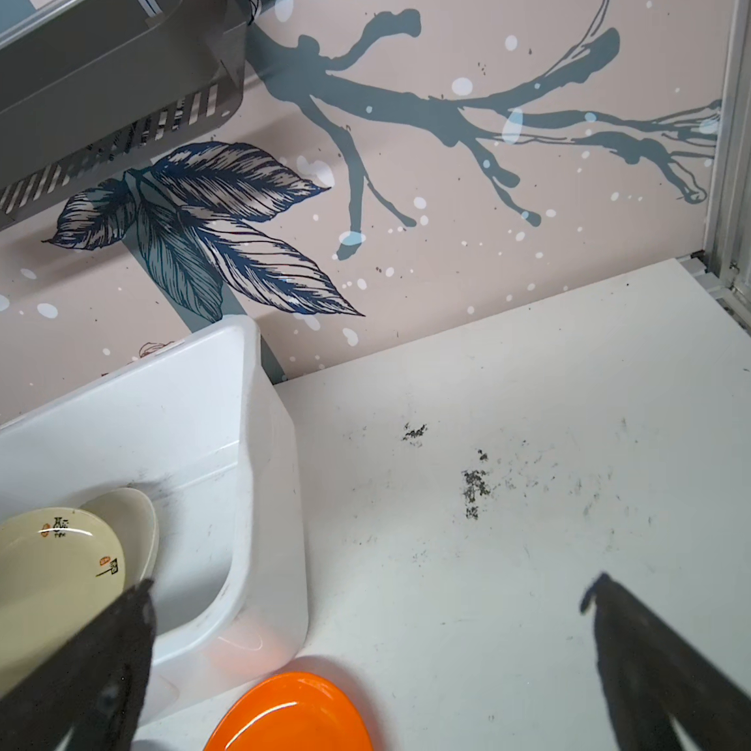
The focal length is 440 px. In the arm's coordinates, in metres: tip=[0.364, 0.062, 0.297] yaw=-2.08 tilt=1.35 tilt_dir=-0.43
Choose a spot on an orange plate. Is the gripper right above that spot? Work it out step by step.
Orange plate: at (296, 711)
Going straight down, the gripper lands: below the picture
Gap right in the picture: about -0.164 m
Gap up in the picture: about 0.052 m
Picture right, in the arm's axes = (cos(yaw), sin(yaw)) = (cos(-2.08), sin(-2.08)) = (-0.487, -0.873)
Picture up, in the arm's axes = (-sin(yaw), cos(yaw)) = (0.873, -0.487)
Move = gap right * picture right + gap up * picture up = -0.164 * (-0.487, -0.873) + 0.052 * (0.873, -0.487) = (0.125, 0.118) m
Target = tip + move = (0.364, 0.062) + (0.125, 0.118) = (0.489, 0.180) m
Distance to move = sqrt(0.125^2 + 0.118^2) = 0.172 m
Lined up (within 0.02 m)? 0.172 >= 0.02, so no
